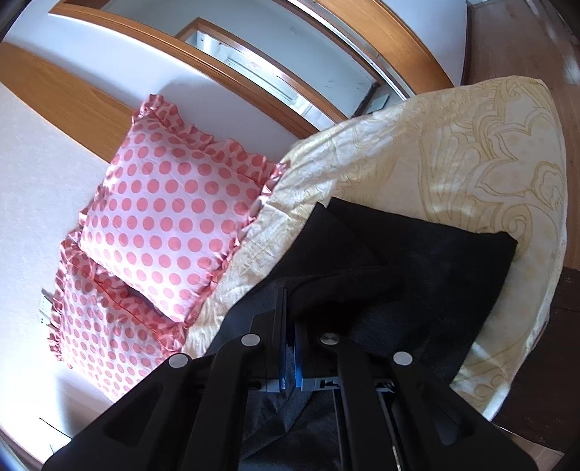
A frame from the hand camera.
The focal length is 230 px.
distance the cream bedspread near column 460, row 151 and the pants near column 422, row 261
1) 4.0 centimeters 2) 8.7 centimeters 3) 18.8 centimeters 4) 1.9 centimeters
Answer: 2
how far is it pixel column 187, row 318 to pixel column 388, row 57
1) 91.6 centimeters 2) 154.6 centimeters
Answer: 2
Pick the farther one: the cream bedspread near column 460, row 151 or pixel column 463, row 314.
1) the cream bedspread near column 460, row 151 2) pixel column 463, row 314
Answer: 1
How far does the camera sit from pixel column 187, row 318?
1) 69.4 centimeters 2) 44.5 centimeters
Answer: 2
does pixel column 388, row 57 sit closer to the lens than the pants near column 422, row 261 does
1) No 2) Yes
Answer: 1
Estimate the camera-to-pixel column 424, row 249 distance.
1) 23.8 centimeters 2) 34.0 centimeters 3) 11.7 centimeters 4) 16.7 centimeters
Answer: 3
